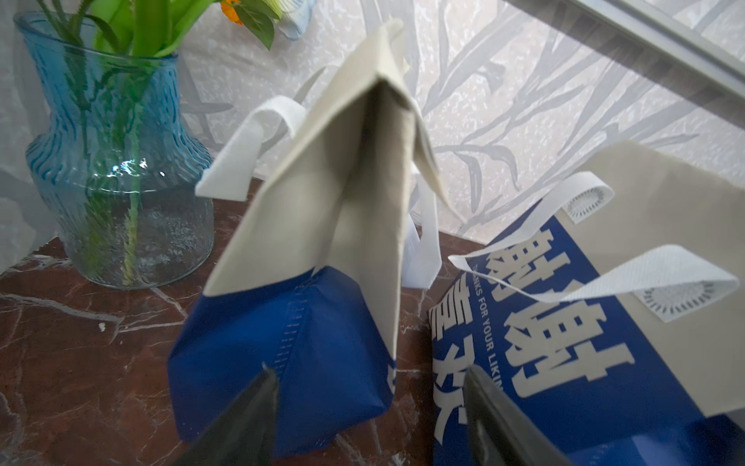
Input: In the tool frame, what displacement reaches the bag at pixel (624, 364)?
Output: 13.3 cm right / 3.2 cm down / 3.0 cm forward
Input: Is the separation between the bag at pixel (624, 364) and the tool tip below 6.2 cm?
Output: No
